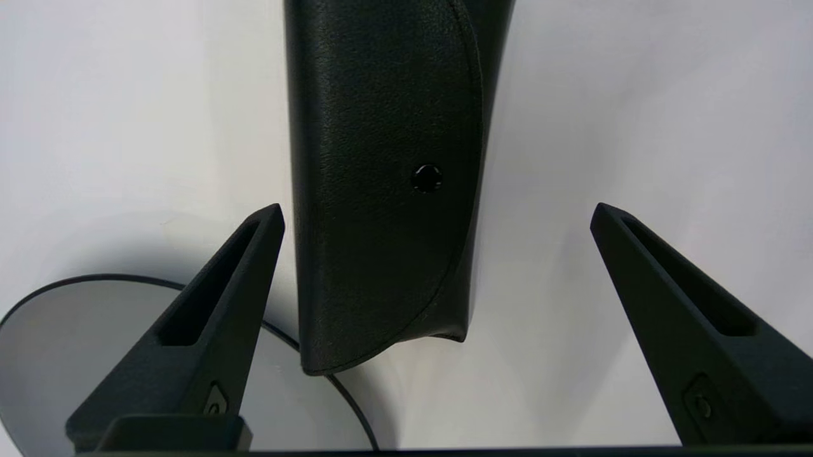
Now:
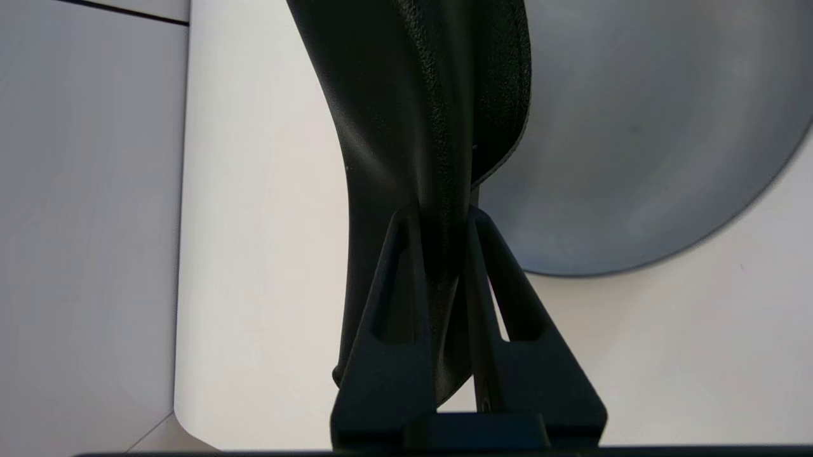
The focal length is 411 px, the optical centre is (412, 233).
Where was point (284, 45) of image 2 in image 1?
out of view
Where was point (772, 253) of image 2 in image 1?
out of view
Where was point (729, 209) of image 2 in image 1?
out of view
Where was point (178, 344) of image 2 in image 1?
out of view
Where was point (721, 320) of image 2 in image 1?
out of view
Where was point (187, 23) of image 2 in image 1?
out of view
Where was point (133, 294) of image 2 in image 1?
out of view
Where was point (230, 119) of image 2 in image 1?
out of view
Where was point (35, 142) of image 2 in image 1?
out of view
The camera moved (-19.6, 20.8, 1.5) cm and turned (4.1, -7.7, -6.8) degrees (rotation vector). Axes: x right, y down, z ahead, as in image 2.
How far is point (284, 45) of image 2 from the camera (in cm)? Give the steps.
Match in image 1: out of view, so can't triangulate
Estimated depth ≈ 28.9 cm
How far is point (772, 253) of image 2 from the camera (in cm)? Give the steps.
Match in image 1: out of view, so can't triangulate
Estimated depth ≈ 23.4 cm
